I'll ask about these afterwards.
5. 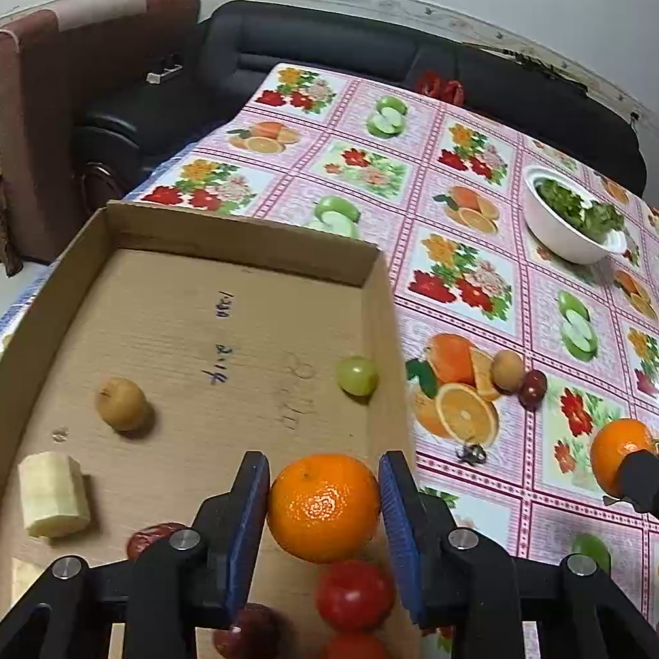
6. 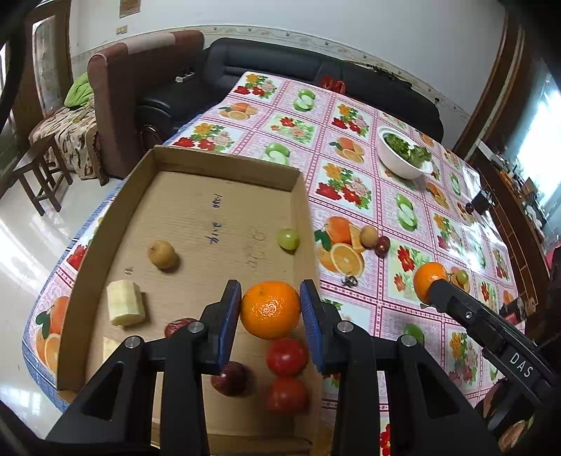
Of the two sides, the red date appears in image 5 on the right.
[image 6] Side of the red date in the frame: right.
